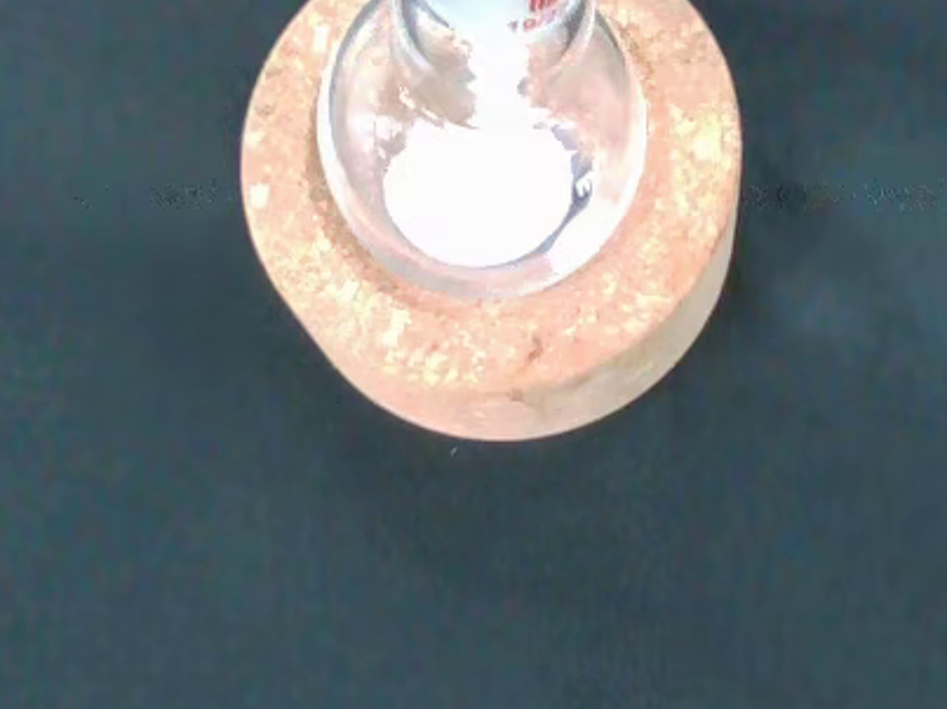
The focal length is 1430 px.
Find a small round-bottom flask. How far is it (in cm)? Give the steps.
Position in the image: (480, 120)
Endpoints: (318, 144), (645, 144)
Apparent size = 645 - 318 = 327 px
Physical size ≈ 4.9 cm
Distance from the camera = focal length × physical size / apparent size = 1430 × 4.9 / 327 = 21.4 cm
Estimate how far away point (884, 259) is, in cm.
24.4
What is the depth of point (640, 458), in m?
0.24
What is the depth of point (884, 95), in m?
0.25
